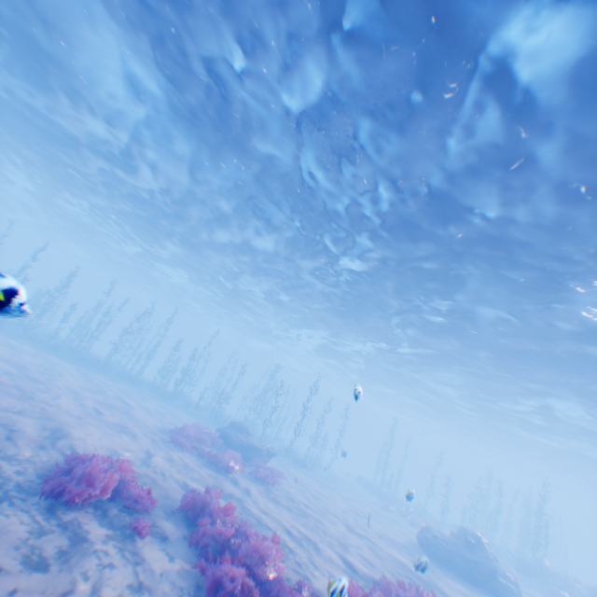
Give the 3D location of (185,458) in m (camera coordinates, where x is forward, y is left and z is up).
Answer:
(13.00, 4.94, -6.97)

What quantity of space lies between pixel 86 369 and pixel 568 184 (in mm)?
30360

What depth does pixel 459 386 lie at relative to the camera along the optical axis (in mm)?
29312

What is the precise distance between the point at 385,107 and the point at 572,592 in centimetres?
3564

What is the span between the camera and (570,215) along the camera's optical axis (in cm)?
980

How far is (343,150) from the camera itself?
11.3 m

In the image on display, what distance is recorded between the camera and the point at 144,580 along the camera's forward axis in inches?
200

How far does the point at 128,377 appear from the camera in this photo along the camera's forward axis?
2922 centimetres

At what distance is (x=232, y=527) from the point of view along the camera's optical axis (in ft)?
22.9

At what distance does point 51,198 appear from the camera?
3155 cm

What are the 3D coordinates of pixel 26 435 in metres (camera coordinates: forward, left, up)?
(8.20, 7.47, -3.76)

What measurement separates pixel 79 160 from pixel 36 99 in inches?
186

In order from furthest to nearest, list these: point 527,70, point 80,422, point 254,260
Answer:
point 254,260
point 80,422
point 527,70

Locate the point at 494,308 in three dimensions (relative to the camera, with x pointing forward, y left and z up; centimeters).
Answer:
(1590, -1046, -52)

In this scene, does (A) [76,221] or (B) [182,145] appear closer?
(B) [182,145]

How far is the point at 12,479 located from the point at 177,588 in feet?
13.2

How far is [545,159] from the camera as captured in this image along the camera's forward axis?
8672 millimetres

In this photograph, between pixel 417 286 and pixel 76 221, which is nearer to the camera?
pixel 417 286

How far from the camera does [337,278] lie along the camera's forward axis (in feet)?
66.9

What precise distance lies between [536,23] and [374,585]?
14339mm

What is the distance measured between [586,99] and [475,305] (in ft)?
35.9

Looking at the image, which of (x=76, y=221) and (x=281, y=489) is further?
(x=76, y=221)

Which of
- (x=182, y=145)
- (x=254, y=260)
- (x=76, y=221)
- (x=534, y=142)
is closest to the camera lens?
(x=534, y=142)
